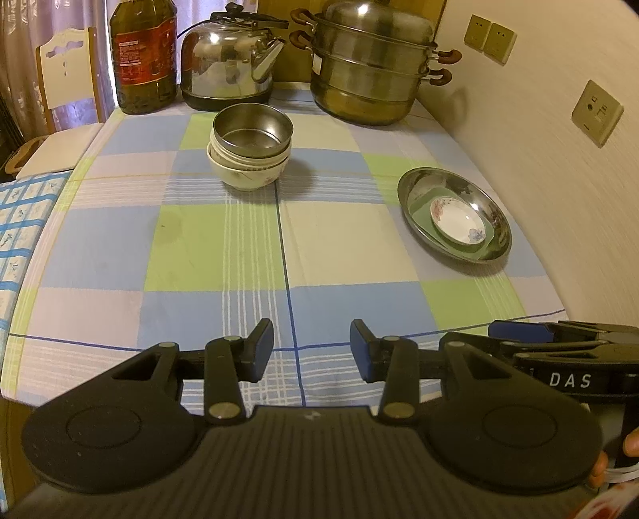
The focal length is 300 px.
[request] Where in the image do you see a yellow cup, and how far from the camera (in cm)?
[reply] I can't find the yellow cup in this picture.
[request] what depth is the wall seen at (559, 160) at
Use a full sentence.
[reply] The scene depth at the wall seen at (559, 160) is 37.9 centimetres.
[request] What distance is the checked cloth seen at (224, 248) from the camera at? Use a full sentence.
[reply] Seen from the camera, the checked cloth seen at (224, 248) lies at a depth of 37.6 centimetres.
[request] Find a stacked steamer pot. Give the pixel, then the depth in cm.
[reply] (376, 68), 50.7 centimetres
[request] Where in the image can you see the oil bottle?
[reply] (144, 56)
[request] Can you tell how far the point at (481, 40) is from the camera? Use a full sentence.
[reply] In this image, the depth of the point at (481, 40) is roughly 49.0 centimetres.
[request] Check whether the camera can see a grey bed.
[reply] no
